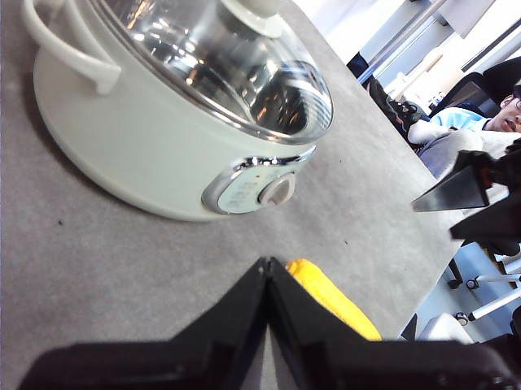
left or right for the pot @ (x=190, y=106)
left
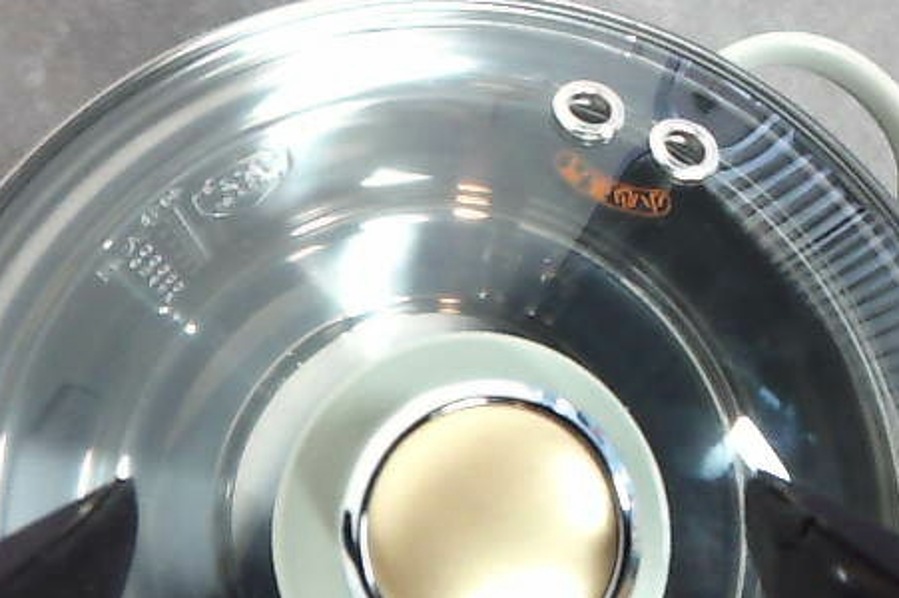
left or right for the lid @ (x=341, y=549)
left
